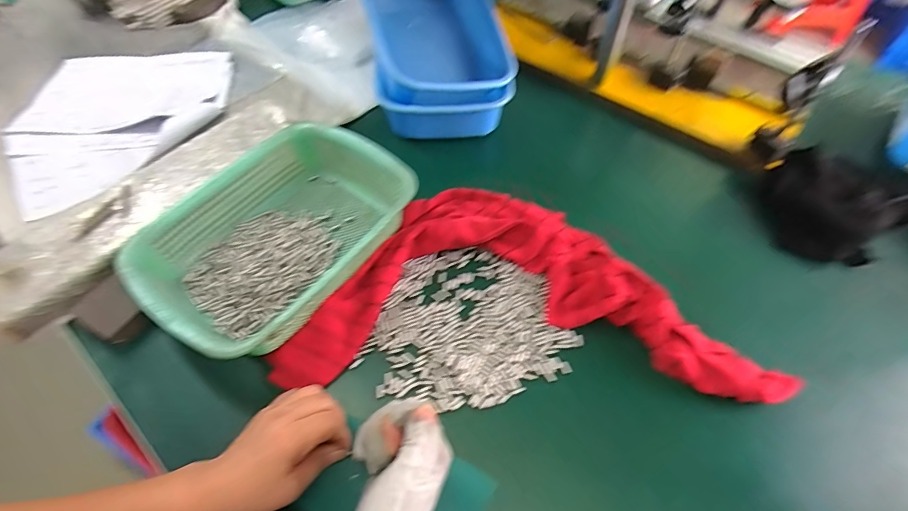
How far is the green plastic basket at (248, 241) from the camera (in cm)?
51.0
